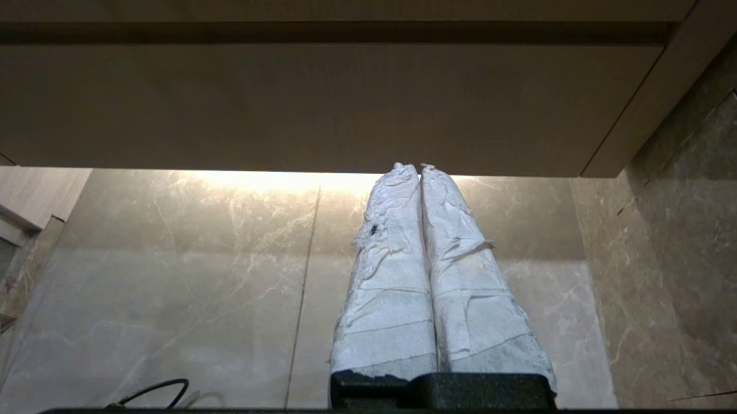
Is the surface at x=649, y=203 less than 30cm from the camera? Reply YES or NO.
NO
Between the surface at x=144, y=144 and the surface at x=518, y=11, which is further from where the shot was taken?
the surface at x=144, y=144
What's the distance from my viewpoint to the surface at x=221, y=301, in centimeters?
roughly 78.7cm
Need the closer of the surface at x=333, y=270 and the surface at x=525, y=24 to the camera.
the surface at x=525, y=24
